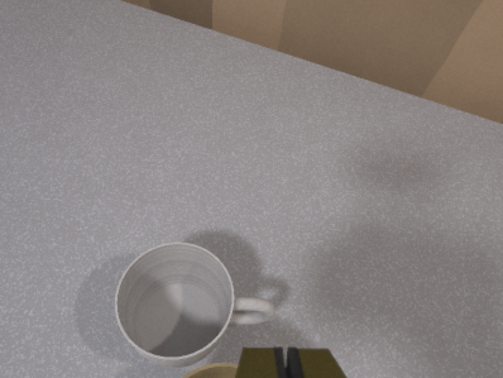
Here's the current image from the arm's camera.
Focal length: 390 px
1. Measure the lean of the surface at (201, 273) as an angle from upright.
7 deg
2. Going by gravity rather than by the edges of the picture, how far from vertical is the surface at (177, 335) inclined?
90 deg
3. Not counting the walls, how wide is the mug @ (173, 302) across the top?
0.082 meters
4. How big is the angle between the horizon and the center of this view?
56 deg
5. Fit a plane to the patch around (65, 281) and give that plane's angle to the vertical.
90 deg
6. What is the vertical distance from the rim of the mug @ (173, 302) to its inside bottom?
0.070 meters
